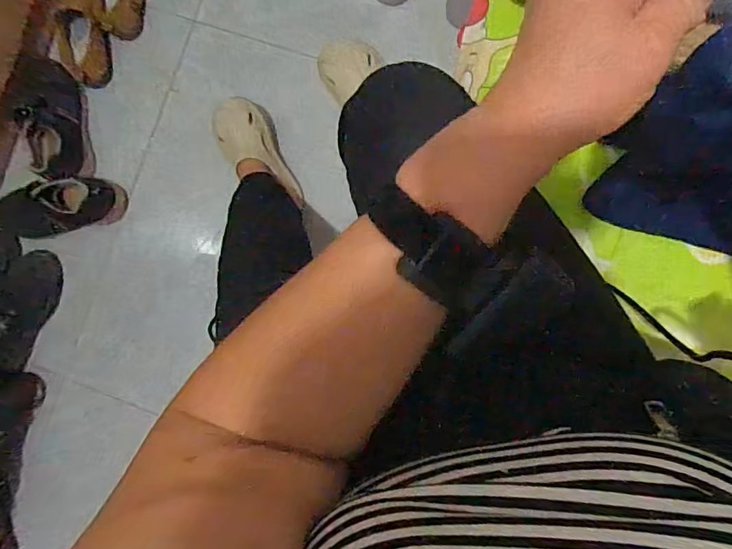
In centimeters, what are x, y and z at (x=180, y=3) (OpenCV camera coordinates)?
(-38.6, -57.4, 112.2)

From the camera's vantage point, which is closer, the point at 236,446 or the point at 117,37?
the point at 236,446

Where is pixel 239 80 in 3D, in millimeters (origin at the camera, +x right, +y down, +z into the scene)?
(-275, -434, 1166)

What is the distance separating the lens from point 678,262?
426 mm

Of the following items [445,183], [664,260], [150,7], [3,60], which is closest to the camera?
[445,183]

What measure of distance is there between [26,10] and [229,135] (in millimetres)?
500

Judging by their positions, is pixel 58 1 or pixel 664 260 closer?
pixel 664 260

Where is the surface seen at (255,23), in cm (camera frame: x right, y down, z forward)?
(-24.4, -56.8, 117.6)

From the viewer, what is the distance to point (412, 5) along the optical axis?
1106 millimetres

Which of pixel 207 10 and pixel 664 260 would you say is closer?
pixel 664 260

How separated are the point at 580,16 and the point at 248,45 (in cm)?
112.0

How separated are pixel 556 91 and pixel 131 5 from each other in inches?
46.35

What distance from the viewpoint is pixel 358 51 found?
2.807 ft

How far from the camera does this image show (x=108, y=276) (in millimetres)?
1114

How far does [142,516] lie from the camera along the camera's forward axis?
0.652 ft

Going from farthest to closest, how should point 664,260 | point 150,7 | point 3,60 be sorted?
point 150,7, point 3,60, point 664,260

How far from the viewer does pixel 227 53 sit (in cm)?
116.5

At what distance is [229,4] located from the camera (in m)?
1.153

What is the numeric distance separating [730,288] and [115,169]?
1.115 meters

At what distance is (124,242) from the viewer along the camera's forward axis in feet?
3.660

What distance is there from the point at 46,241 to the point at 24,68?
1.087 feet

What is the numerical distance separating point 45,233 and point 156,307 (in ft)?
0.833

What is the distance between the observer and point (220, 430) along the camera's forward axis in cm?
22.7
